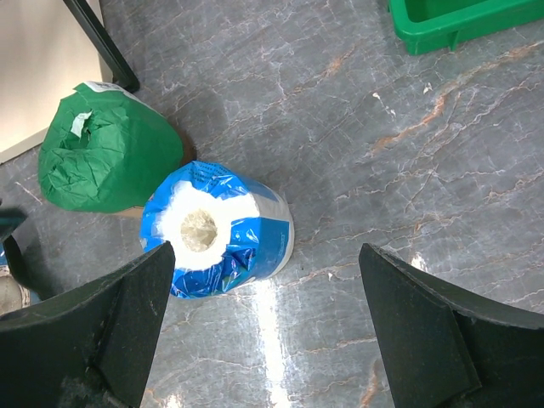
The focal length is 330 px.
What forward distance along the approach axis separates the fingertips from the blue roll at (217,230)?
75 millimetres

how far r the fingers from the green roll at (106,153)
205 millimetres

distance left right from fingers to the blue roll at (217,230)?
40 millimetres left

